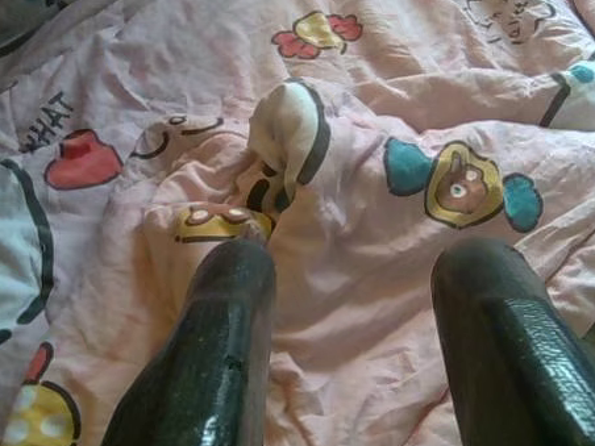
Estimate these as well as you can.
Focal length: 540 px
Distance of point column 20, row 347 from the lens, in centimeters?
Answer:
36.3 centimeters
Distance of point column 340, row 419 from the lens, in centimeters?
Answer:
33.1 centimeters
Distance of point column 121, row 257 from the lens, in centimeters?
Answer:
38.2 centimeters
Distance of point column 474, row 26 from the lens, in centimeters?
Answer:
62.3 centimeters
Distance of point column 173, row 142 from the lens, in centimeters?
Answer:
44.9 centimeters
Distance of point column 366, row 253 from the lens, in centimeters?
Answer:
36.6 centimeters
